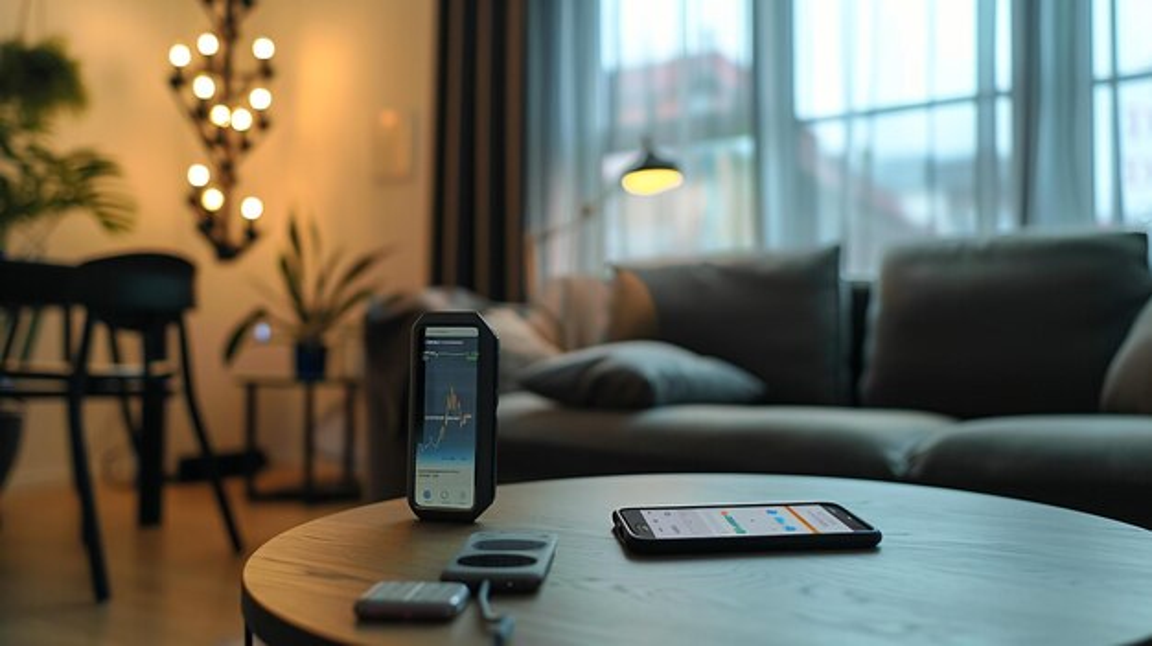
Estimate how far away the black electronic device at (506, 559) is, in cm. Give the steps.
Opposite edges: (447, 562), (550, 568)
Physical size: about 8.2 cm
Apparent size = sqrt((550 - 447)^2 + (568 - 562)^2) = 103 px
Focal length: about 940 px
Distance from the camera = focal length * physical size / apparent size = 940 * 8.2 / 103 = 74.8 cm
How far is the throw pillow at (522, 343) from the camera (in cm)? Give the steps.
Opposite edges: (486, 310), (531, 365)
Physical size: about 19.4 cm
Apparent size = sqrt((531 - 486)^2 + (365 - 310)^2) = 71 px
Distance from the camera = focal length * physical size / apparent size = 940 * 19.4 / 71 = 256.8 cm
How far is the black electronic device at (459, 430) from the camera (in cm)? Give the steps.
Opposite edges: (455, 312), (451, 522)
Physical size: about 21.9 cm
Apparent size = sqrt((455 - 451)^2 + (522 - 312)^2) = 210 px
Distance from the camera = focal length * physical size / apparent size = 940 * 21.9 / 210 = 98.0 cm
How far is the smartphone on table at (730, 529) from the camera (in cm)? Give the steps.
Opposite edges: (614, 533), (870, 524)
Physical size: about 23.8 cm
Apparent size = sqrt((870 - 614)^2 + (533 - 524)^2) = 256 px
Distance from the camera = focal length * physical size / apparent size = 940 * 23.8 / 256 = 87.4 cm
